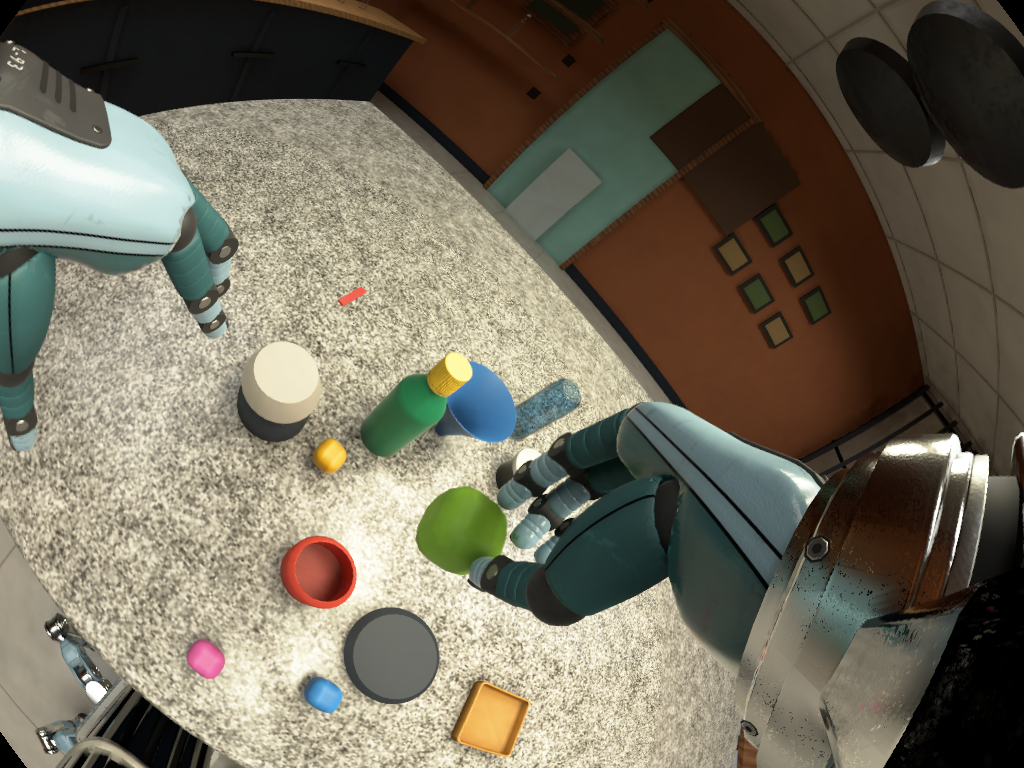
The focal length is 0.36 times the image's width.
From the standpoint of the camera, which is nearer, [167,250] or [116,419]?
[167,250]

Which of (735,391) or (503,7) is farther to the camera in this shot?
(735,391)

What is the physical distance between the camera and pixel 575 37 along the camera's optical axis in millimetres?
2386

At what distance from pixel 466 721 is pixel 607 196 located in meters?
3.80

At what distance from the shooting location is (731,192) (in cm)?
276.3

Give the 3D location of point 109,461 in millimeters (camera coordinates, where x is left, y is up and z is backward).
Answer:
(392, -75, -204)

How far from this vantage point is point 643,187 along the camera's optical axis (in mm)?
3063

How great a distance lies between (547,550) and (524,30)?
167.59 inches

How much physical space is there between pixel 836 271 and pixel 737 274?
1.19 metres

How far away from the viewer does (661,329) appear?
383.7 centimetres

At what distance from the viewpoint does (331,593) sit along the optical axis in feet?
1.03

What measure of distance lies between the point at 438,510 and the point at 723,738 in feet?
4.01

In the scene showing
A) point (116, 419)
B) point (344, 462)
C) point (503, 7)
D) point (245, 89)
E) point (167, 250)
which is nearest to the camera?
point (167, 250)

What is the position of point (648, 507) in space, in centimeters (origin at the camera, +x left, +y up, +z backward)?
(-2.9, -2.6, -7.2)

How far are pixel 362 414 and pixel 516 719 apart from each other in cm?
46.0

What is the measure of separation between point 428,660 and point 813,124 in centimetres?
439.2

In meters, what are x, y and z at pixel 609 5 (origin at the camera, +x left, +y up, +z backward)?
(-0.901, 3.500, -2.083)

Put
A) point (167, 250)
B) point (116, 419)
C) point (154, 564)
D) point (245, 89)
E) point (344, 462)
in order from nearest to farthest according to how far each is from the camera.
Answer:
1. point (167, 250)
2. point (154, 564)
3. point (116, 419)
4. point (344, 462)
5. point (245, 89)

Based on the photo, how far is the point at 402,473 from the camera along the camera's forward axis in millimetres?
455

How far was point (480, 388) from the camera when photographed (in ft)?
1.71

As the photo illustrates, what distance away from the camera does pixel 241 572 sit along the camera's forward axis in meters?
0.26

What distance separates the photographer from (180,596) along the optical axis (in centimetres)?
20.6
